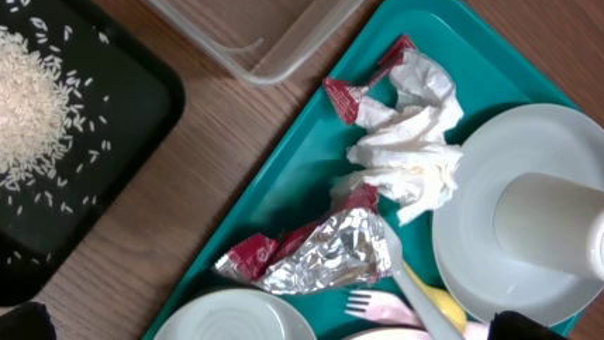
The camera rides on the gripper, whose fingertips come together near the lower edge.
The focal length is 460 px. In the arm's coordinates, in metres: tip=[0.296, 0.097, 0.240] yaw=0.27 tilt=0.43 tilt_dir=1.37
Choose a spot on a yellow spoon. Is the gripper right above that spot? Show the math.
Yellow spoon: pixel (441, 298)
Where the gripper would land: (202, 185)
Error right in the image ≈ 0.185 m
Error up in the image ≈ -0.090 m
Image right, in the arm's axes = (cos(yaw), sin(yaw)) = (cos(0.27), sin(0.27)) = (0.964, 0.267)
Image up, in the arm's axes = (-sin(yaw), cos(yaw)) = (-0.267, 0.964)
Move = error right · image right + error up · image up = 0.185 · (0.964, 0.267) + (-0.090) · (-0.267, 0.964) = (0.202, -0.037) m
Goal = tip + move = (0.296, 0.097) + (0.202, -0.037) = (0.498, 0.060) m
Distance to move = √(0.202² + (-0.037)²) = 0.205 m
Lined up (within 0.02 m)? 0.205 ≥ 0.02, so no
